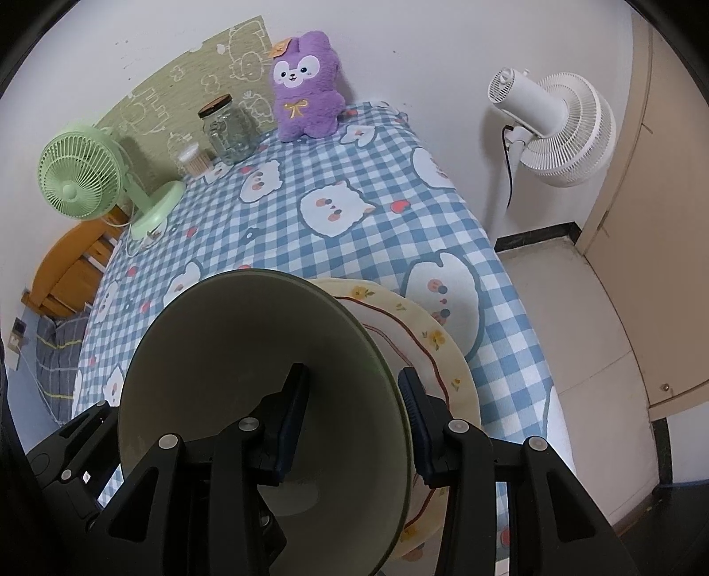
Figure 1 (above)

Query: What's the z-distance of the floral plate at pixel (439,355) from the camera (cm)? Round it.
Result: 16cm
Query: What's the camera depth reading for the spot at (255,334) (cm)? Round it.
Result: 11cm
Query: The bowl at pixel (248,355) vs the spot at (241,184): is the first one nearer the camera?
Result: Yes
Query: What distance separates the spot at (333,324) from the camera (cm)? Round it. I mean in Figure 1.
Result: 8cm
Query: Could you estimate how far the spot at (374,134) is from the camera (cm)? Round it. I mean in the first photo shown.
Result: 37cm
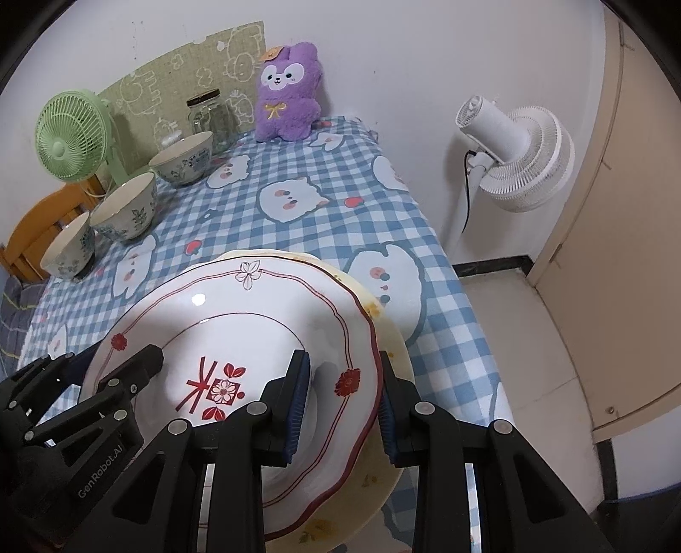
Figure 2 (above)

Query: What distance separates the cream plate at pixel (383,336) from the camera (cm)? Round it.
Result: 14cm
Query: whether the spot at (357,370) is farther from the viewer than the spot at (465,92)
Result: No
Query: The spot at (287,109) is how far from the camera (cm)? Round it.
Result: 39cm
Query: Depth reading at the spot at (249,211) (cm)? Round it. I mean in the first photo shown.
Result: 36cm
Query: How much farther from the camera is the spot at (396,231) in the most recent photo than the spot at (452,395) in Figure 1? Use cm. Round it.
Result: 11cm
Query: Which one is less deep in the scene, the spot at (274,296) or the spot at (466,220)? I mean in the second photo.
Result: The spot at (274,296)
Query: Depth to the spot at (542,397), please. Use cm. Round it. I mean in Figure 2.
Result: 75cm
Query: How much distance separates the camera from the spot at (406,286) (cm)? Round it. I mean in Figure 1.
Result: 24cm
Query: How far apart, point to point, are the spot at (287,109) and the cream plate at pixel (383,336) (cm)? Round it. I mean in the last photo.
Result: 45cm
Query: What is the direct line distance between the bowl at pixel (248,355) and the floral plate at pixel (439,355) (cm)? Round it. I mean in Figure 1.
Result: 11cm
